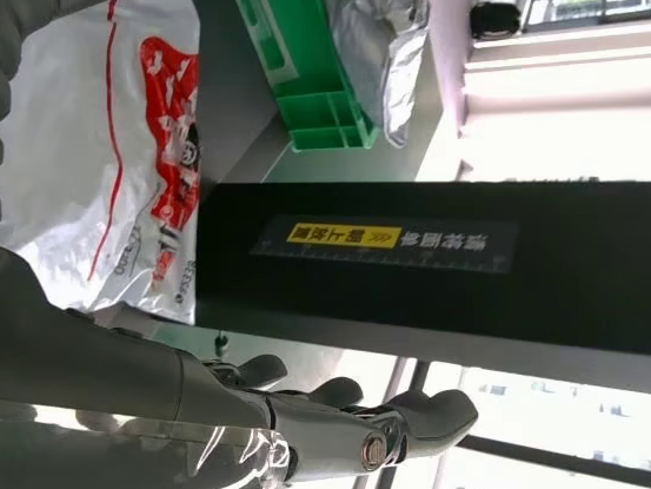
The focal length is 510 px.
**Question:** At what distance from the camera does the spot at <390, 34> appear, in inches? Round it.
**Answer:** ~19 inches.

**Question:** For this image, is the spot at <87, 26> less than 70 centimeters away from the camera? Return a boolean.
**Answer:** True

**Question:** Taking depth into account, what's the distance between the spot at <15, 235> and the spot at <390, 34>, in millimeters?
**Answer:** ~362 millimeters.

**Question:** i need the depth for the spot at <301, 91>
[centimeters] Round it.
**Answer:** ~60 centimeters.

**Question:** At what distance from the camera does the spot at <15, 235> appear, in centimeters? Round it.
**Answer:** ~26 centimeters.

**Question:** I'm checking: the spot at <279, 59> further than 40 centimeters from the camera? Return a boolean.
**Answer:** True

